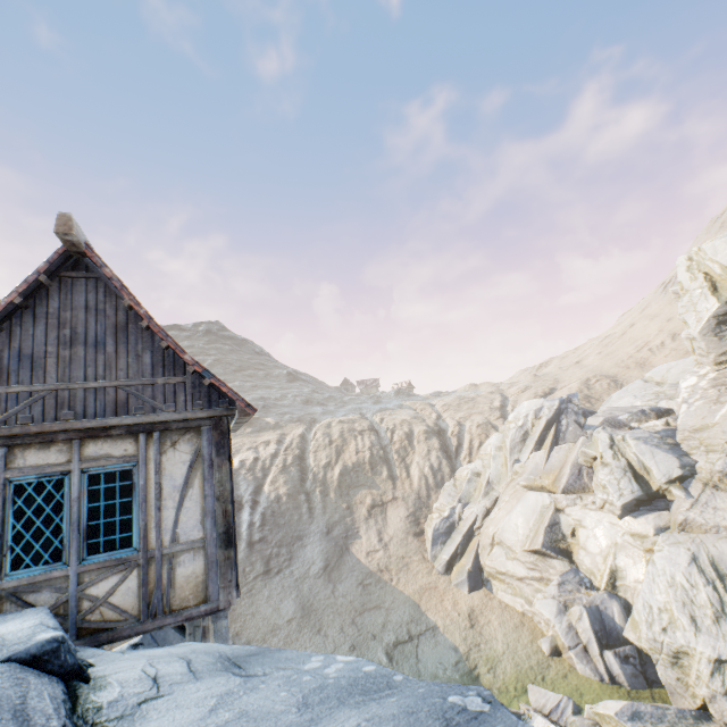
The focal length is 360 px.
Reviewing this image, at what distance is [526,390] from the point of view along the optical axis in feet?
175

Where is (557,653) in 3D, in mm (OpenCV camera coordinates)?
(9066, 13586, 17016)

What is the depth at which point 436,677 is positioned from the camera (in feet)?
55.8

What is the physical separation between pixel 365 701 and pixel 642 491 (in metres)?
22.7

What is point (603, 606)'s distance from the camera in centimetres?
1734

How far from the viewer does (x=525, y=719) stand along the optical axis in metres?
14.1

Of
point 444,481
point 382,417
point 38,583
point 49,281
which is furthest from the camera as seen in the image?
point 382,417

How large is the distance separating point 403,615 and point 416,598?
60.1 inches

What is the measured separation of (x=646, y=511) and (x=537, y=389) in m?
32.7

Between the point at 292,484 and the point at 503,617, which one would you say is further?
the point at 292,484

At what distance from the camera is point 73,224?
207 inches

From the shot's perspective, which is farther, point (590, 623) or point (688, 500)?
point (688, 500)

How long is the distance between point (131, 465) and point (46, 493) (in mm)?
1086

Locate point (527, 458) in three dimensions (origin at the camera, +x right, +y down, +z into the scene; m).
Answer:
(12.59, 7.27, 27.88)

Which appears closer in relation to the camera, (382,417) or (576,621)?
(576,621)

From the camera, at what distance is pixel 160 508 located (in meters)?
5.68

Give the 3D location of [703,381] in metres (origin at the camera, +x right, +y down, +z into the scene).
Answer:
(21.69, 1.12, 23.17)

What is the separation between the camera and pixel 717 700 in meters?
12.7

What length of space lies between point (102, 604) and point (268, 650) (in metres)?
2.68

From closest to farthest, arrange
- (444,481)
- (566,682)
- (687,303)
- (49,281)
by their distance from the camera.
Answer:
1. (49,281)
2. (566,682)
3. (687,303)
4. (444,481)

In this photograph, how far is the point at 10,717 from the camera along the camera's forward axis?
2.84 meters

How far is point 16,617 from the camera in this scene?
14.5 feet

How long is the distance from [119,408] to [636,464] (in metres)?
25.2
